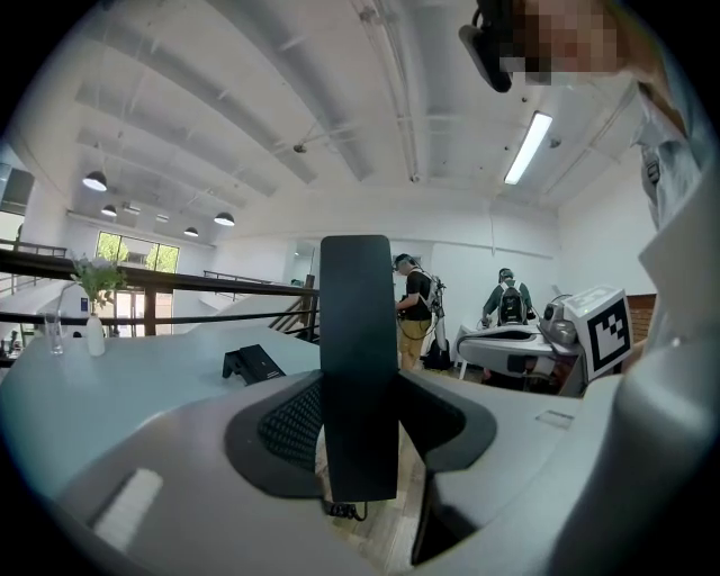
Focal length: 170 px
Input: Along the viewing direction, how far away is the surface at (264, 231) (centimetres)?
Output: 430.0cm or so.
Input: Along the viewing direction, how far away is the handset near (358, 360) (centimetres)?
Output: 9.4cm or so.
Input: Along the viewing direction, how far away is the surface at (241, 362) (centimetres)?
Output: 39.6cm or so.
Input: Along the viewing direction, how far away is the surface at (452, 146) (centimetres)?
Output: 197.8cm or so.
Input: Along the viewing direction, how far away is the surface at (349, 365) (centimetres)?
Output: 9.4cm or so.
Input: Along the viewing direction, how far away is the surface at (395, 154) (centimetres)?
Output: 254.8cm or so.
